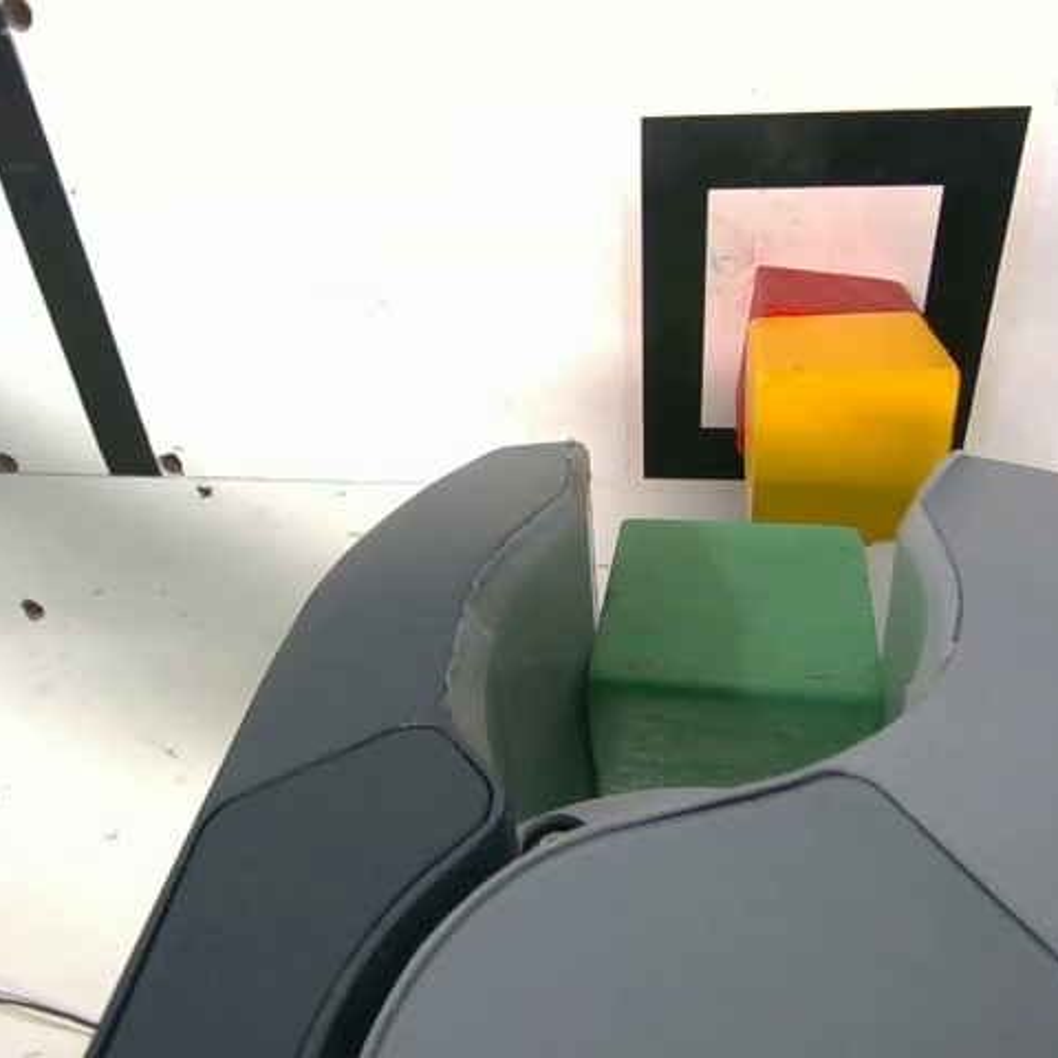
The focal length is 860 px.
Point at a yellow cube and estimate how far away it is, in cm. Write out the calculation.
Location: (849, 408)
Opposite edges: (748, 424), (951, 428)
Span in the image = √((951 - 748)² + (428 - 424)²) = 203 px
Physical span ≈ 4.1 cm
Distance = focal length × physical span / span in the image = 860 × 4.1 / 203 = 17.4 cm
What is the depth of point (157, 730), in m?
0.369
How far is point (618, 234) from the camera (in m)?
0.240
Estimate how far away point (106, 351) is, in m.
0.278
